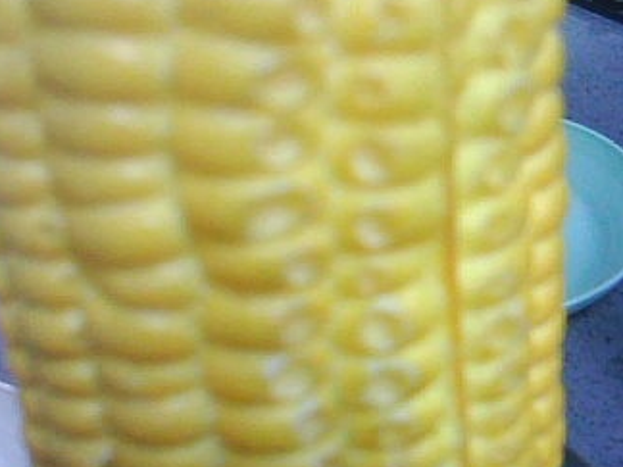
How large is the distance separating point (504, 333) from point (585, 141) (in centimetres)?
54.6

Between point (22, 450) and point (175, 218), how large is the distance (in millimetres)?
414

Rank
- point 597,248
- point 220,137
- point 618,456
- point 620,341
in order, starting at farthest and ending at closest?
1. point 597,248
2. point 620,341
3. point 618,456
4. point 220,137

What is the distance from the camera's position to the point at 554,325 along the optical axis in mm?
89

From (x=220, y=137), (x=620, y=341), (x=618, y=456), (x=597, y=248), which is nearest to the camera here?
(x=220, y=137)

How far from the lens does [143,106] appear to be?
0.069 metres

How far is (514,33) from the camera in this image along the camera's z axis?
74 mm

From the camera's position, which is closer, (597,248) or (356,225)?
(356,225)

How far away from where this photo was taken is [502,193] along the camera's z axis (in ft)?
0.252

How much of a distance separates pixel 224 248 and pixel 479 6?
0.087 ft

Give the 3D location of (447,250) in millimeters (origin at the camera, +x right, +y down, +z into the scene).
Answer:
(11, 1, 76)

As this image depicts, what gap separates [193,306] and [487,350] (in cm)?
2.5

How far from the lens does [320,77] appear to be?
0.226 feet

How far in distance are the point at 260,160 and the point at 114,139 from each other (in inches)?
0.42

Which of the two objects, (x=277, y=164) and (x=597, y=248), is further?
(x=597, y=248)

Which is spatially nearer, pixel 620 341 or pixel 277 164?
pixel 277 164

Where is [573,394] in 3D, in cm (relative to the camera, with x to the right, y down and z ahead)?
(13.1, 8.1, 46.9)

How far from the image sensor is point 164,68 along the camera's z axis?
0.067m

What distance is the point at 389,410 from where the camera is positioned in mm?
79

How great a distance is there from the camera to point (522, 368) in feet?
0.275

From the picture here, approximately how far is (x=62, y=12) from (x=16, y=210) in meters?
0.017

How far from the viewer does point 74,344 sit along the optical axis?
0.079 metres

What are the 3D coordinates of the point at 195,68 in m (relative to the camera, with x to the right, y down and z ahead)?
(-0.008, -0.012, 0.067)
